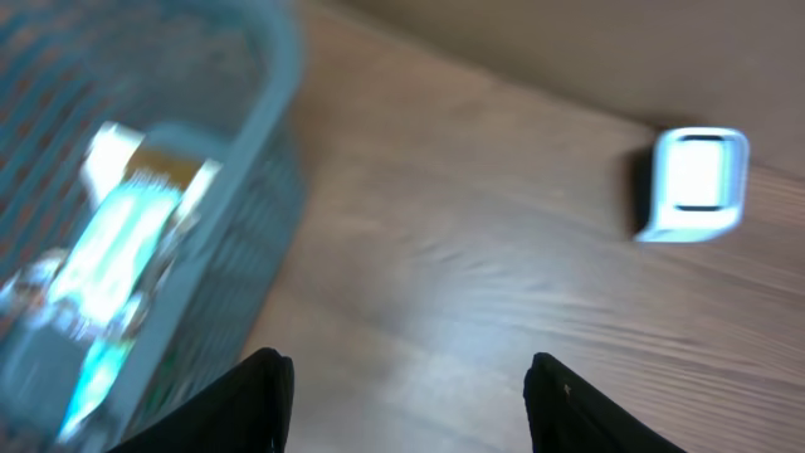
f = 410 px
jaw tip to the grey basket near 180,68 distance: 14 inches
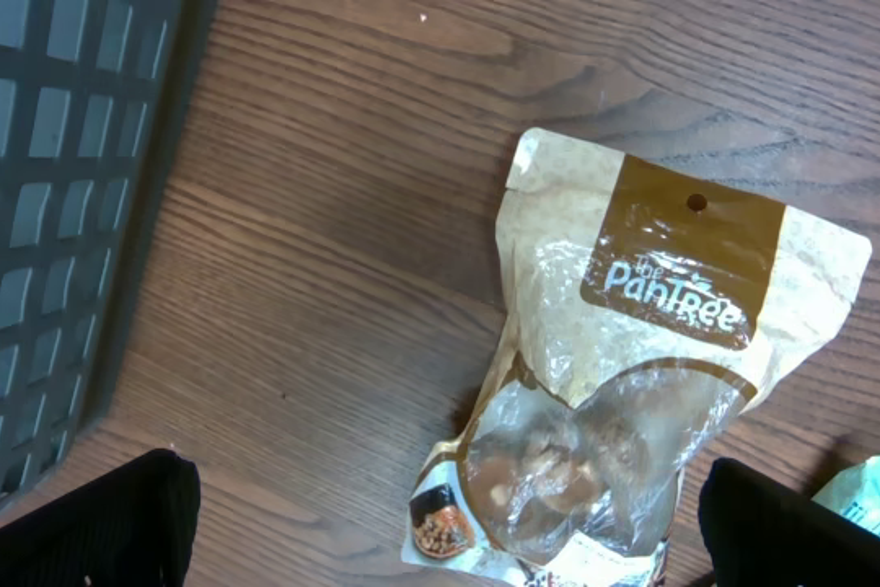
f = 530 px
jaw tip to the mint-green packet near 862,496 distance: 9 inches
